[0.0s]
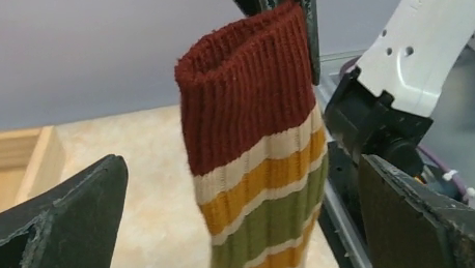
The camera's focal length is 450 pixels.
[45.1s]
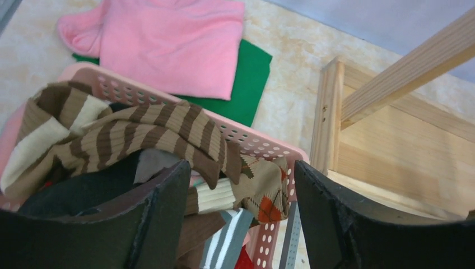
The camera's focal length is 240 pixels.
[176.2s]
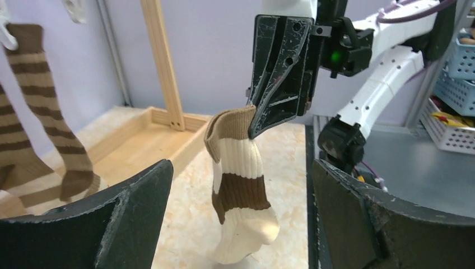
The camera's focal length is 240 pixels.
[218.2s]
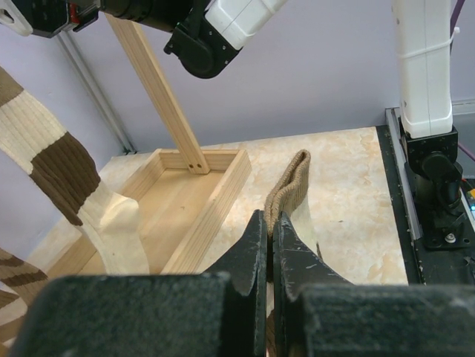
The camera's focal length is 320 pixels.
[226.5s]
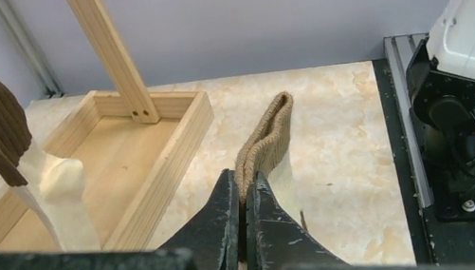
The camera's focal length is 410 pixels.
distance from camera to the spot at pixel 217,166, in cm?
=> About 60.4 centimeters.
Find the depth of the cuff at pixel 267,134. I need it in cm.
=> Around 15.0 centimeters.
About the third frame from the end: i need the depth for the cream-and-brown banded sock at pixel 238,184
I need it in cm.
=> The cream-and-brown banded sock at pixel 238,184 sits about 22.0 centimeters away.
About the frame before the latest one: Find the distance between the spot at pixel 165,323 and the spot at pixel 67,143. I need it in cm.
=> 31.0 centimeters
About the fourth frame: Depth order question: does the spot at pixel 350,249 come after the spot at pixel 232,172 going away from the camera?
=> no
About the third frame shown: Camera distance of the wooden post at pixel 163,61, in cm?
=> 63.8 centimeters from the camera.
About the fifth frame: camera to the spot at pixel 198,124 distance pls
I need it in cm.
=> Maybe 64.2 centimeters.
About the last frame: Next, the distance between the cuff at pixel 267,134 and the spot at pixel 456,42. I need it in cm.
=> About 32.6 centimeters apart.
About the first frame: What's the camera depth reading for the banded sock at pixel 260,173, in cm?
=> It's roughly 16.7 centimeters from the lens.
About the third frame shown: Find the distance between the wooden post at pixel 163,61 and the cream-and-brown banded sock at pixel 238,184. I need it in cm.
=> Approximately 52.3 centimeters.
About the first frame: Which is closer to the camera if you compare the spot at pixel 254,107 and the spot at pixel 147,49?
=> The spot at pixel 254,107.
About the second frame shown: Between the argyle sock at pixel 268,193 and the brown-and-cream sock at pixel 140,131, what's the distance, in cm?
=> 17.5 centimeters
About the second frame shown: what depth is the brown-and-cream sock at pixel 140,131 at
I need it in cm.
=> The camera is 20.4 centimeters from the brown-and-cream sock at pixel 140,131.
